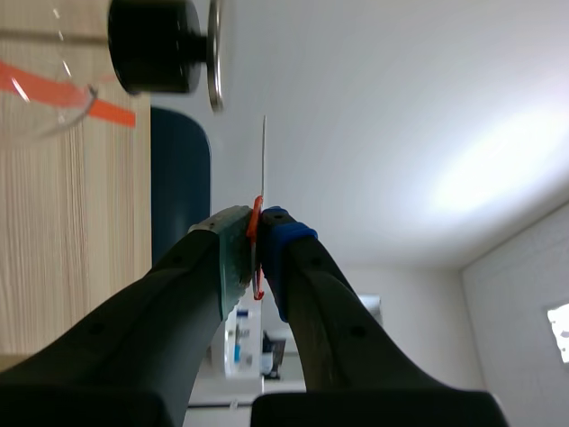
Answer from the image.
Need the closer of the point at [472, 358] and the point at [555, 189] to the camera.
[A] the point at [472, 358]
[B] the point at [555, 189]
=> [B] the point at [555, 189]
Estimate how far from the lens the point at [542, 388] is.
[A] 1.0 m
[B] 2.0 m
[C] 3.9 m
=> [B] 2.0 m
Let me know the depth of the point at [560, 367].
[A] 1.9 m
[B] 3.2 m
[C] 1.1 m
=> [A] 1.9 m
The point at [544, 64] is how far from the camera?
[A] 2.9 m
[B] 1.1 m
[C] 1.8 m
=> [B] 1.1 m
